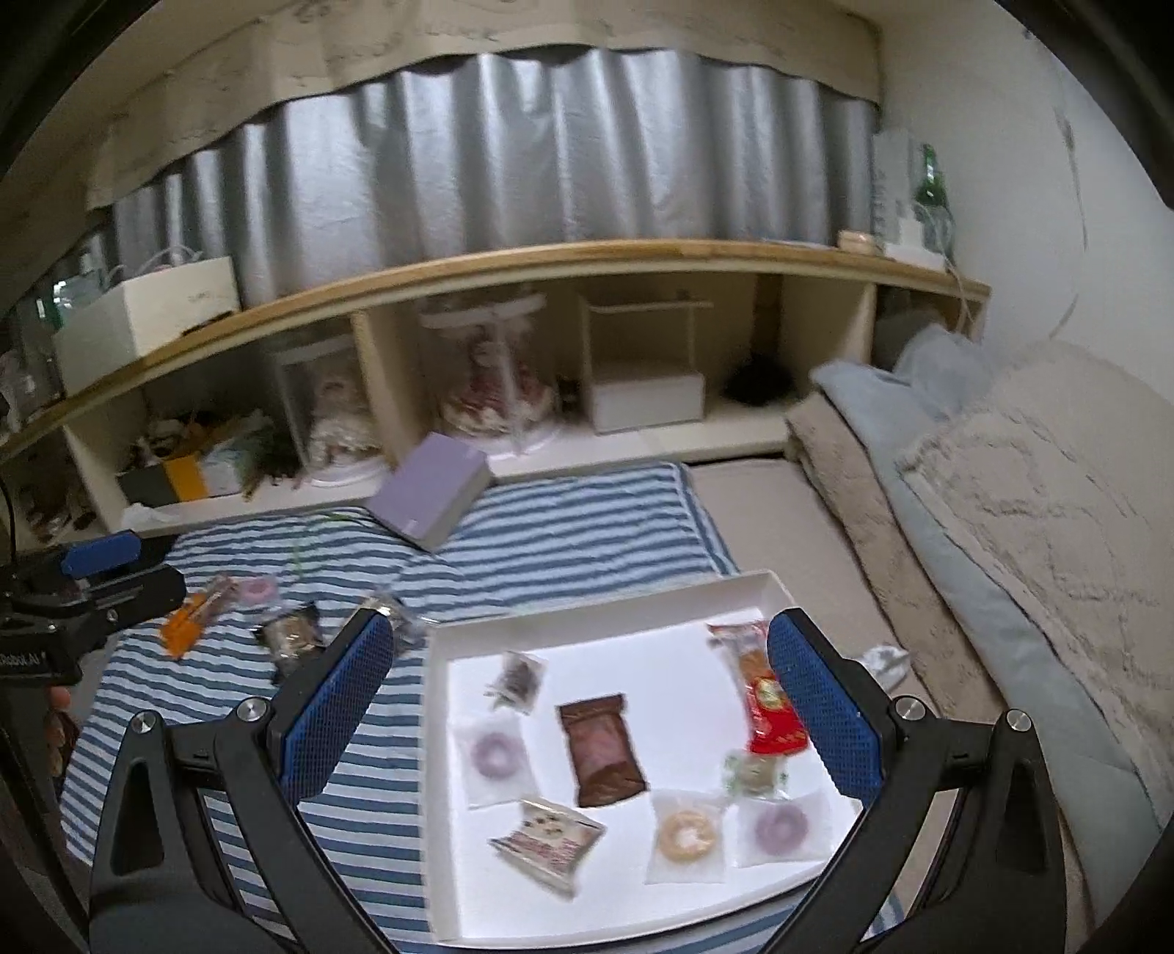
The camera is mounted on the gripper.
<question>Looking at this image, is the white box at (633, 395) placed to the right or the left of the purple box at (430, 492)?</question>
<answer>right</answer>
<question>Is the white box at (633, 395) too wide for the fingers, given they open to 5 inches?</question>
<answer>no</answer>
<question>If someone dragged the white box at (633, 395) to the white tray at (642, 647), would that drag bring the object closer to the camera or farther from it?</question>
<answer>closer</answer>
<question>For moving the white tray at (642, 647) to the white box at (633, 395), state the direction in the image: up or down.</question>
<answer>up</answer>
<question>Which horizontal direction in the frame leads the purple box at (430, 492) to the white tray at (642, 647)?</question>
<answer>right</answer>
<question>As seen in the frame, should the purple box at (430, 492) be carried up or down to reach the white tray at (642, 647)?</question>
<answer>down</answer>
